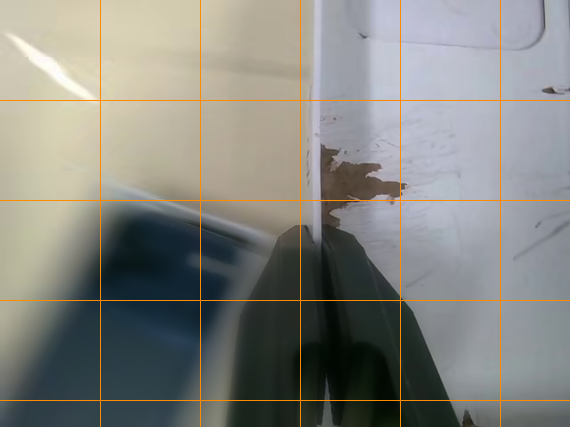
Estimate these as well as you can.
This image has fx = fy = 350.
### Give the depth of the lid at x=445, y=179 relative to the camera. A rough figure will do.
5 inches.

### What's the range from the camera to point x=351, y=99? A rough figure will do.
5 inches.

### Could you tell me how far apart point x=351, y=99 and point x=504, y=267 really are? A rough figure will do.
3 inches.

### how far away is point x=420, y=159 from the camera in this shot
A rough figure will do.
5 inches.

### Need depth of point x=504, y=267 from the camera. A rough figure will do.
5 inches.

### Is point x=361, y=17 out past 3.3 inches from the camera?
Yes.

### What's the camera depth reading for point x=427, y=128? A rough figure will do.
5 inches.

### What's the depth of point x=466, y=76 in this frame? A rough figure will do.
5 inches.

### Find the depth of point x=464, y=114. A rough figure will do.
5 inches.

